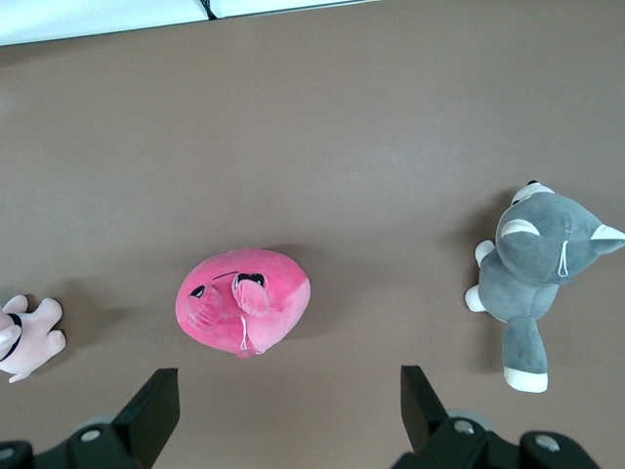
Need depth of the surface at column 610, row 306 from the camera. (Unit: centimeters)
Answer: It's 58.3 cm away.
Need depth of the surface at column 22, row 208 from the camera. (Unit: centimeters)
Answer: It's 62.7 cm away.
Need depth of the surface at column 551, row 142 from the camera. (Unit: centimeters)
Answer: It's 56.7 cm away.
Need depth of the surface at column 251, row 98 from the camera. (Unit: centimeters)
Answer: It's 58.9 cm away.
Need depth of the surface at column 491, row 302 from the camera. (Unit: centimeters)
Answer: It's 53.3 cm away.
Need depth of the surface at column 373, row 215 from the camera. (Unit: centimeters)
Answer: It's 59.4 cm away.
